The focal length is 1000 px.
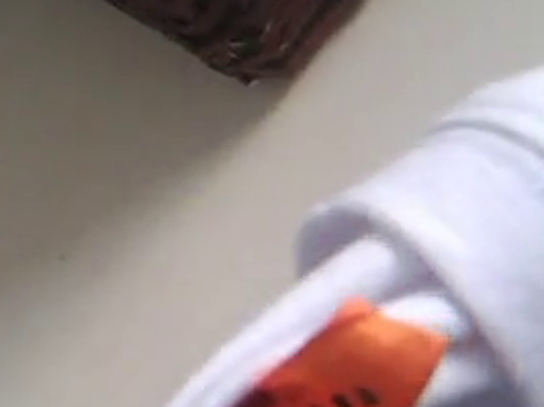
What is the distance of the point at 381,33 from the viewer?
0.365 m

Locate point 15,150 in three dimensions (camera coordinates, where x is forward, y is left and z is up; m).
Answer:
(0.424, 0.110, 0.023)

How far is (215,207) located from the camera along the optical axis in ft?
1.209

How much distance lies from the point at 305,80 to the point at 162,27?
0.059 m

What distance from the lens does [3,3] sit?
46.2cm

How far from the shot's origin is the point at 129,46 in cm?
41.6

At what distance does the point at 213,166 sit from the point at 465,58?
0.313ft

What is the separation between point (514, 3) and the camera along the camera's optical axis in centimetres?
34.7

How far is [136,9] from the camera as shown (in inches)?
14.91

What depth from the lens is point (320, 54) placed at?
14.67 inches

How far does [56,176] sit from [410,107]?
0.487ft

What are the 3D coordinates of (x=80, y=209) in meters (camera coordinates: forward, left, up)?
(0.396, 0.076, -0.002)

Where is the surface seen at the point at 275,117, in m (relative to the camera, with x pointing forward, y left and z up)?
(0.371, -0.001, 0.031)

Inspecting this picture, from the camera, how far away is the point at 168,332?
0.358 m

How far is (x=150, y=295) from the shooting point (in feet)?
1.203
